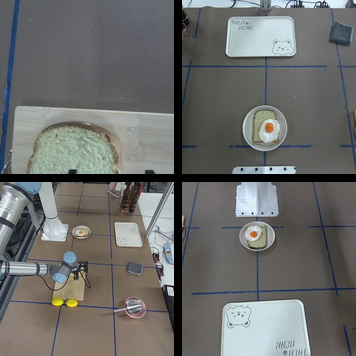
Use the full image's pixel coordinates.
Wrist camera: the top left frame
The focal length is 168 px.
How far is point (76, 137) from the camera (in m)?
0.192
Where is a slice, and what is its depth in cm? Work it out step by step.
Position in the image: (74, 152)
Opposite edges: (33, 147), (121, 147)
Size in the image = 121 - 33 = 88 px
Physical size ≈ 10.5 cm
Distance from the camera = focal length × physical size / size in the image = 168 × 10.5 / 88 = 20.0 cm
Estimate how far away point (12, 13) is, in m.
0.269
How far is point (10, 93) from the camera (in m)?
0.257
